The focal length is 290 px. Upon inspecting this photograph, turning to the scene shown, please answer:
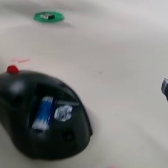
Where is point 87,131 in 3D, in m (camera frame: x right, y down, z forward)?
(0.001, 0.033, 0.208)

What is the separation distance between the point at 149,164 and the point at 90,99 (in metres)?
0.08

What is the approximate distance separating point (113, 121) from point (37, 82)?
0.220 feet

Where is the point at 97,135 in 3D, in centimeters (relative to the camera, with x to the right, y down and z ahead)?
(0.9, 3.8, 21.9)

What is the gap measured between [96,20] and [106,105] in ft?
0.80

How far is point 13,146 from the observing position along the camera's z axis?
7.87 inches

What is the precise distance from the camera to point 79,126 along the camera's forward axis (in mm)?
200

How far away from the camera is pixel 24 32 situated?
15.59 inches

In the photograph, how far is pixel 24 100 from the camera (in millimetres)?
207

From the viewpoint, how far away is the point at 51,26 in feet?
1.39

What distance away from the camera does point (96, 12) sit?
0.50 m

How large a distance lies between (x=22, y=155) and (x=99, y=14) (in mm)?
349

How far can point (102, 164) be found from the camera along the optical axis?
19.4 centimetres

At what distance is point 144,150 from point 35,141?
7.6cm

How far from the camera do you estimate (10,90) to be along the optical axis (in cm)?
21.7

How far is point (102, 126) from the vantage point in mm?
228

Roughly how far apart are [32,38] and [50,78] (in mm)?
165

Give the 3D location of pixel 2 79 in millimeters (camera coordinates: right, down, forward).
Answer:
(-69, -4, 235)
